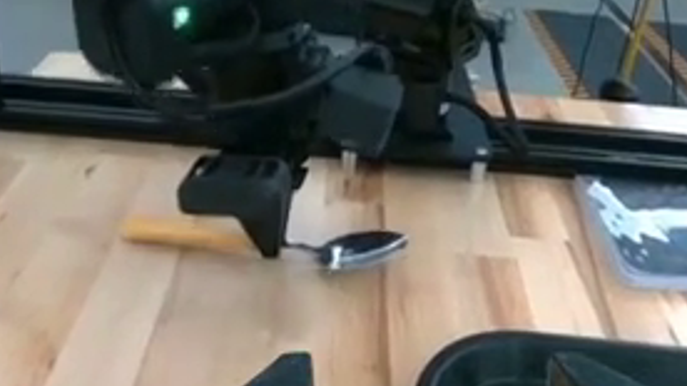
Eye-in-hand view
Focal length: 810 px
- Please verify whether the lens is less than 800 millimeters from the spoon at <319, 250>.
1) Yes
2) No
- 1) Yes
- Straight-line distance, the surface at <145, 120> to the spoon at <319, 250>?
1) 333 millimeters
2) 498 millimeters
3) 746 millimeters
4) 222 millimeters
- 4) 222 millimeters
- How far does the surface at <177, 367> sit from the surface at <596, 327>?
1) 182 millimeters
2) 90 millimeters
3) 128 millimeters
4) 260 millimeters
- 4) 260 millimeters
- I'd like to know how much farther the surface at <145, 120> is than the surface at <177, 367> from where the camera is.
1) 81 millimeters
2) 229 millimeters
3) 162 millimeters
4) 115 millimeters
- 2) 229 millimeters
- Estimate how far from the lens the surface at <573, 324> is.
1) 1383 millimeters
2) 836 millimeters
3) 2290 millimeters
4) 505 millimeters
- 4) 505 millimeters
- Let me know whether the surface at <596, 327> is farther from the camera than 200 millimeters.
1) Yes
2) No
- 1) Yes
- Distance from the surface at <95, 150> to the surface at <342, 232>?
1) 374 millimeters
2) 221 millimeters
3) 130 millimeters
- 2) 221 millimeters
